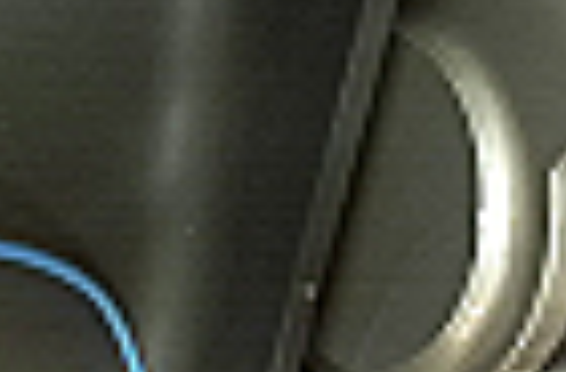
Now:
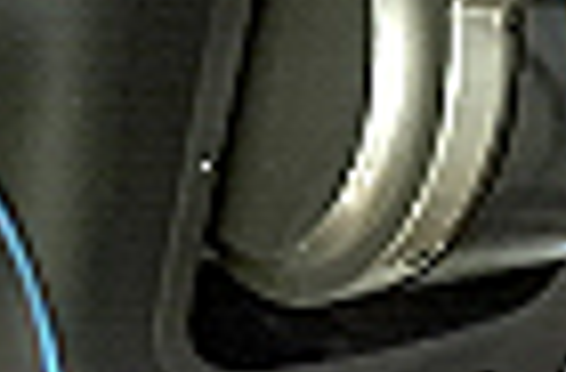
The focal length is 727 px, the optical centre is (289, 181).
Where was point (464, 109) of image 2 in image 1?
[565, 255]
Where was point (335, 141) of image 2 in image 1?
[440, 280]
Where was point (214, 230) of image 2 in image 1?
[314, 348]
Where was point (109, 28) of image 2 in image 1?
[224, 164]
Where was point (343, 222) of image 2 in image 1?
[447, 351]
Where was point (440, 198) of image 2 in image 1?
[543, 330]
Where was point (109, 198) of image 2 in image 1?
[217, 315]
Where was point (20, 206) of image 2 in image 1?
[138, 323]
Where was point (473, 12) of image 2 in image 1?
out of view
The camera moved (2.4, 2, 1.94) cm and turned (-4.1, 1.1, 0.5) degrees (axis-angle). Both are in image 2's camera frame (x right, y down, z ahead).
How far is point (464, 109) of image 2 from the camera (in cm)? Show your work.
Same point in image 1: (565, 255)
Lens distortion: small
With the camera's turn undone = (565, 255) rotated by (4.1, -1.1, -0.5) degrees = (548, 200)
Disparity in y = 200 - 109 = 91 px
Pixels from centre = 200 - 181 = 19 px
Depth = (focal length × move down - pixels from centre × move ahead) / disparity = (727 × 2 - 19 × 1.94) / 91 = (1454 - 36.86) / 91 = 1417.14 / 91 = 15.6 cm
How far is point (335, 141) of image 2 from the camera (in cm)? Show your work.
Same point in image 1: (440, 280)
Lens distortion: small
With the camera's turn undone = (440, 280) rotated by (4.1, -1.1, -0.5) degrees = (425, 226)
Disparity in x = 425 - 335 = 90 px
Pixels from centre = 425 - 289 = 136 px
Depth = (focal length × move right - pixels from centre × move ahead) / disparity = (727 × 2.4 - 136 × 1.94) / 90 = (1744.8 - 263.84) / 90 = 1480.96 / 90 = 16.5 cm
